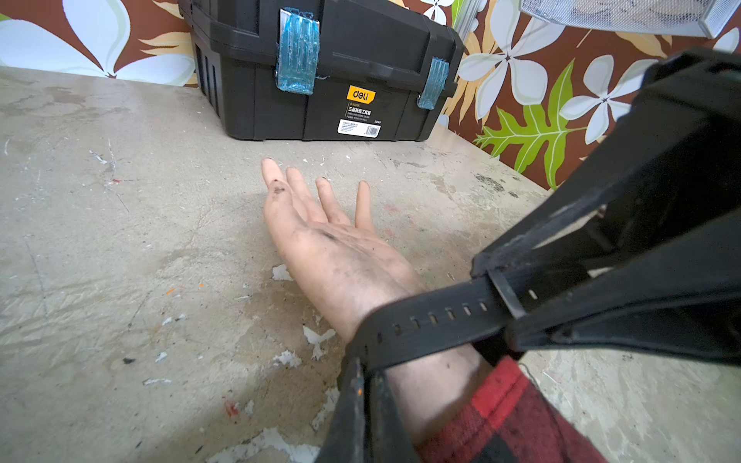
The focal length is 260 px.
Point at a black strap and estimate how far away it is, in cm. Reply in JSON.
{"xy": [449, 317], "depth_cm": 9.3}
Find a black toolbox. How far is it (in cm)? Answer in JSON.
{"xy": [379, 42], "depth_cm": 35.7}
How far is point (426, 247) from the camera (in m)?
0.280
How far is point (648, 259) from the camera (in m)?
0.070
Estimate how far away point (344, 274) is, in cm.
11.0
